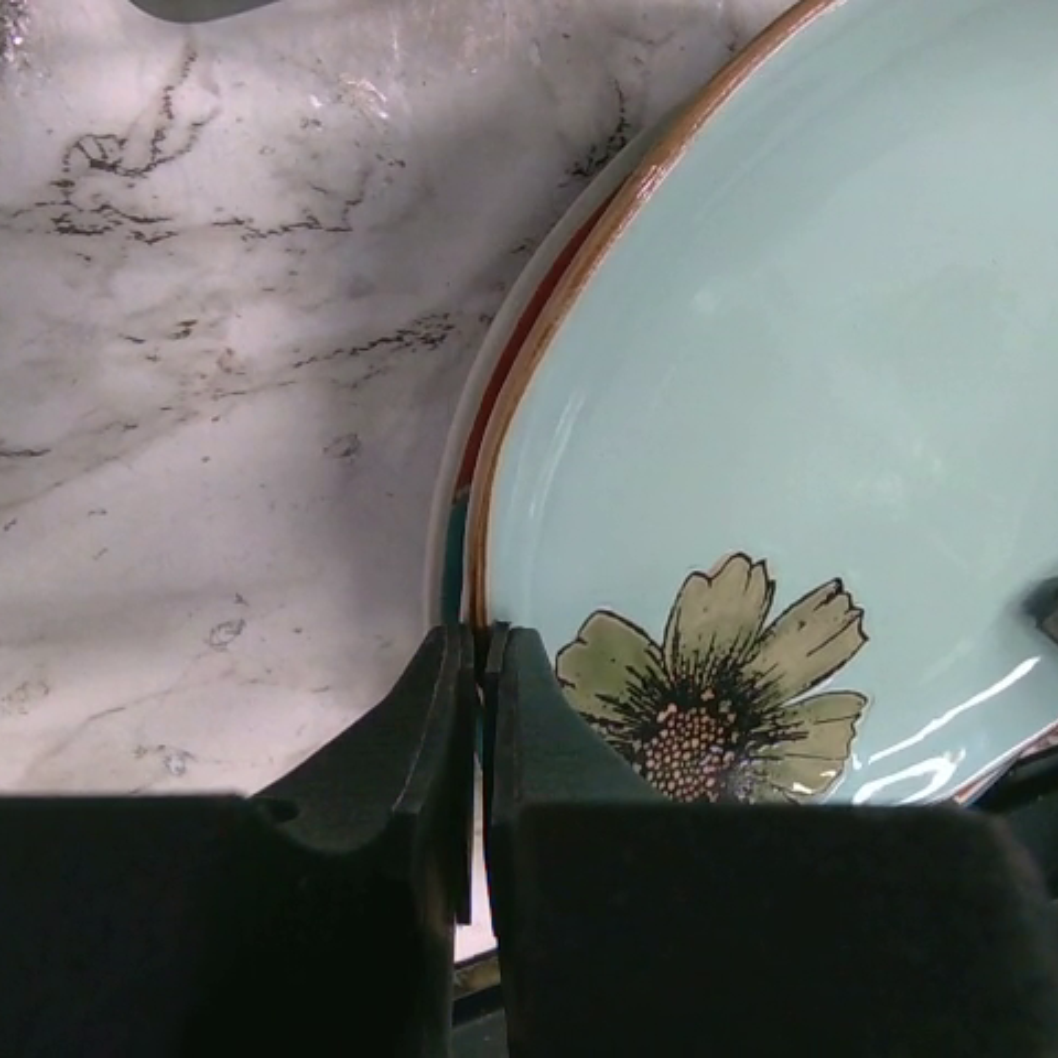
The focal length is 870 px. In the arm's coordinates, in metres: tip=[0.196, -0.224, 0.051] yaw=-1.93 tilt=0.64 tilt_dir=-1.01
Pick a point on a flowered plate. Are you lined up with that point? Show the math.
Flowered plate: pixel (867, 373)
Spot straight below the gripper: (412, 562)
Gap right in the picture ≈ 0.086 m
Gap up in the picture ≈ 0.040 m
Picture right, in the arm's axes = (cos(yaw), sin(yaw)) = (cos(-1.93), sin(-1.93)) = (-0.352, -0.936)
Picture up, in the arm's axes = (-sin(yaw), cos(yaw)) = (0.936, -0.352)
Move = gap right · picture right + gap up · picture up = 0.086 · (-0.352, -0.936) + 0.040 · (0.936, -0.352) = (0.007, -0.095) m
Goal = tip + move = (0.196, -0.224) + (0.007, -0.095) = (0.203, -0.319) m
Length of the move = √(0.007² + (-0.095)²) = 0.095 m
Lined up (within 0.02 m)? 0.095 ≥ 0.02, so no
